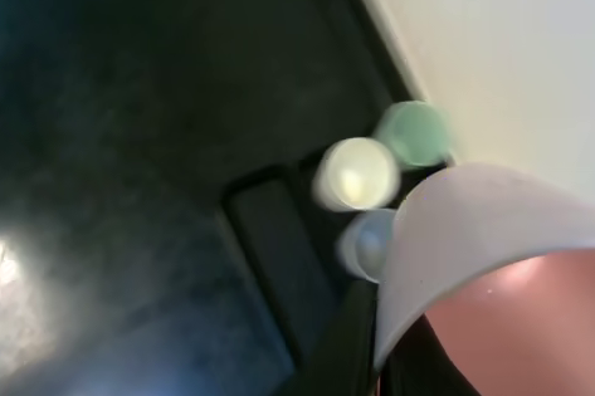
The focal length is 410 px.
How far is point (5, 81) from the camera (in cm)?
38.3
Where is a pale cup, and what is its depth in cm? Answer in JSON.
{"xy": [356, 174], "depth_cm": 40.9}
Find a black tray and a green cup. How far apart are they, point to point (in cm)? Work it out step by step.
Black tray: pixel (266, 248), depth ≈ 43.7 cm
Green cup: pixel (413, 133), depth ≈ 44.5 cm
Difference across the image ≈ 20.1 cm
Depth difference = 44.5 − 43.7 = 0.8 cm
Total distance = √(difference across the image² + depth difference²) = √(20.1² + 0.8²) = 20.1 cm
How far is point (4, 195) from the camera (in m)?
0.365
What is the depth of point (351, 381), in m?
0.064
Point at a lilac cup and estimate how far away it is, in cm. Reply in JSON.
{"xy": [567, 298], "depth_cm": 12.1}
